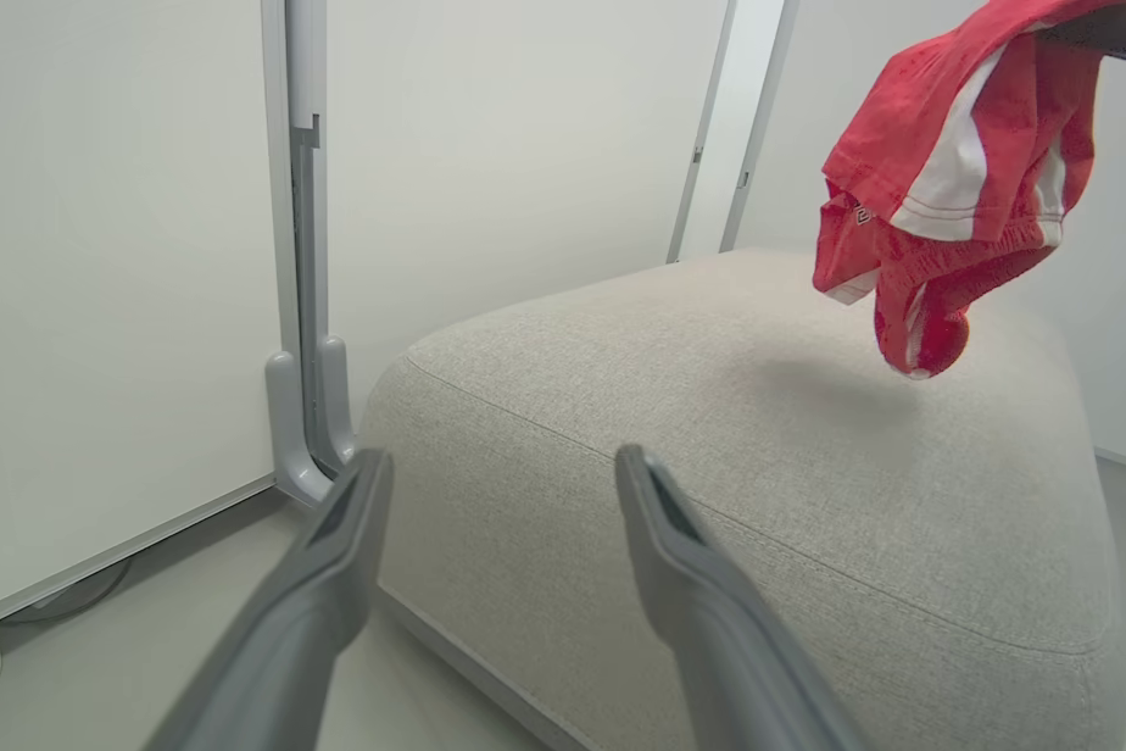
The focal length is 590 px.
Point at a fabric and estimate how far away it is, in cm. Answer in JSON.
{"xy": [957, 166], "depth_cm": 29.3}
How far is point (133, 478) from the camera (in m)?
0.61
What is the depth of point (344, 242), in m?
0.73
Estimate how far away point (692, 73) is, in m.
1.26
